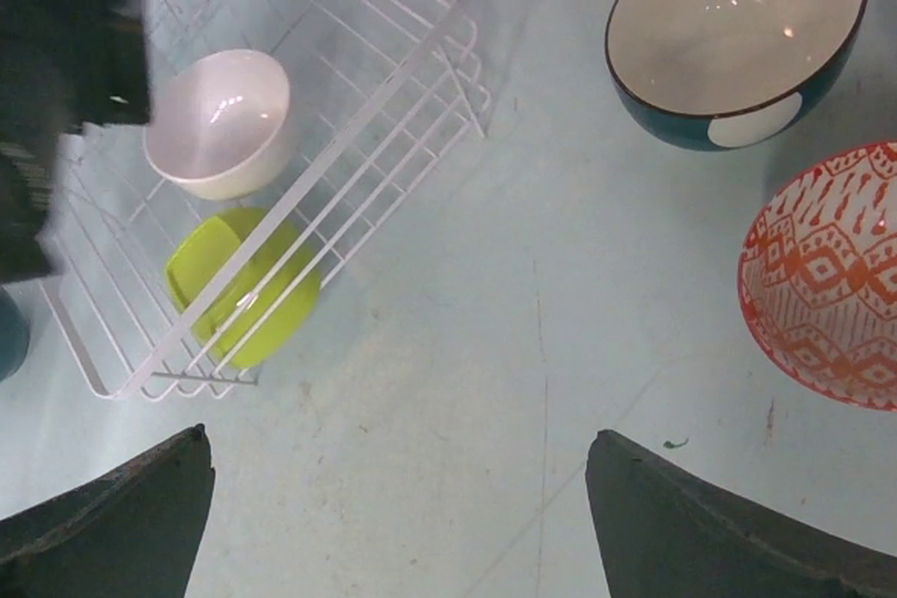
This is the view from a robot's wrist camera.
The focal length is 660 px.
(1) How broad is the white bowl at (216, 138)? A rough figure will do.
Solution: 100 millimeters.
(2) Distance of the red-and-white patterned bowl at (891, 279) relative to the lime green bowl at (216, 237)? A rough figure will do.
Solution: 374 millimeters.
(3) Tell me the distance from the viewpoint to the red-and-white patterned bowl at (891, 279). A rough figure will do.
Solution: 305 millimeters.
